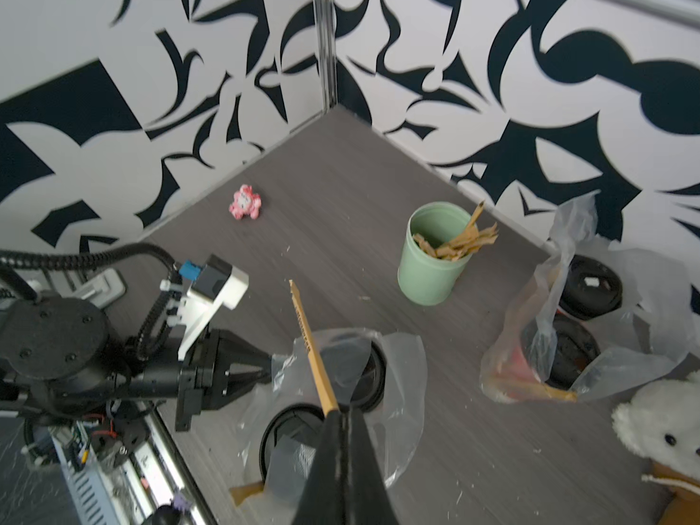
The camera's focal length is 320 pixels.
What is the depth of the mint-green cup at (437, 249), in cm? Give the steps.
Physical size ≈ 17.5 cm
Edge pixels: (426, 305), (447, 202)
Apparent size = √((447 − 426)² + (305 − 202)²) = 105 px
Depth = focal length × physical size ÷ apparent size = 320 × 17.5 ÷ 105 = 53.3 cm
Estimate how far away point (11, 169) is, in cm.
52.2
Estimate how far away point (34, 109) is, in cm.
50.0
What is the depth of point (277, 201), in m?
0.738
